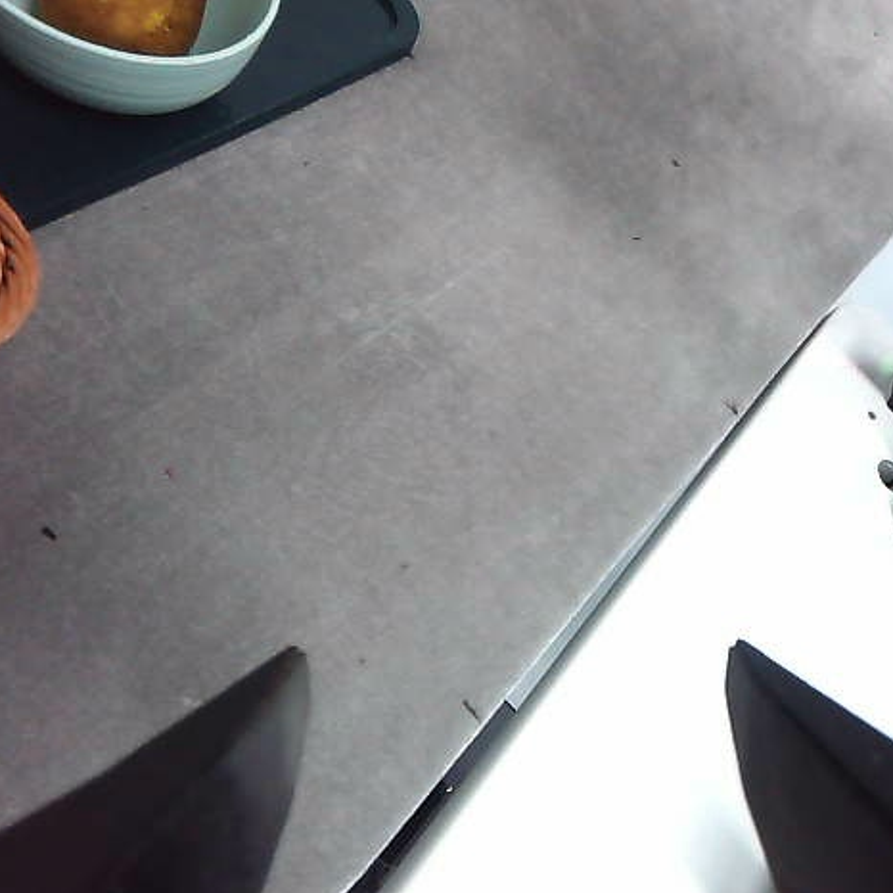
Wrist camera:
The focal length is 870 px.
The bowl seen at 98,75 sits 29.6 centimetres from the gripper's fingertips.
